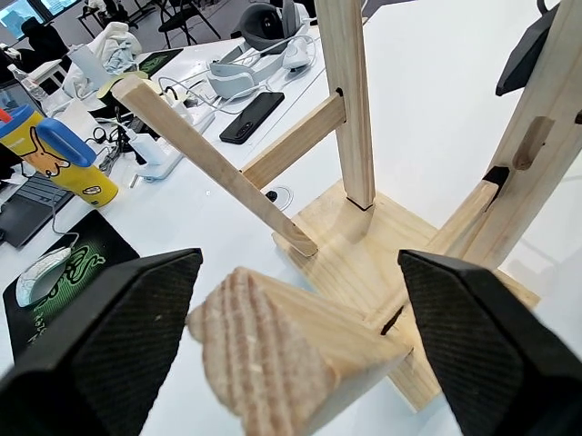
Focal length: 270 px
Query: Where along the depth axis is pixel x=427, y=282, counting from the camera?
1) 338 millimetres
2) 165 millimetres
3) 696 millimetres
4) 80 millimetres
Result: 4
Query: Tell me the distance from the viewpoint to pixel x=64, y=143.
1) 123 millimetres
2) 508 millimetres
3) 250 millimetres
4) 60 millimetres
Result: 2
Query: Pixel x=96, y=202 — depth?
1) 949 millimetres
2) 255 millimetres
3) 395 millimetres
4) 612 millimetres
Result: 4
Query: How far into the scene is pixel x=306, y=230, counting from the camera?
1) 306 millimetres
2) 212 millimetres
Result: 1
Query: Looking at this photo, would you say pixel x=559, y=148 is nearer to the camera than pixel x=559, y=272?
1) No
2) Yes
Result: 2
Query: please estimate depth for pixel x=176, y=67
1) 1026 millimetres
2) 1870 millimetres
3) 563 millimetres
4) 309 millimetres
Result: 1
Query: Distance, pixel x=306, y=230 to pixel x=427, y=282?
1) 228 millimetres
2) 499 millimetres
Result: 1
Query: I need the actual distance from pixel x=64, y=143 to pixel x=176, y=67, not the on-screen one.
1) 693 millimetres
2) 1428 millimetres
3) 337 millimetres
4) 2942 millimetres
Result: 1
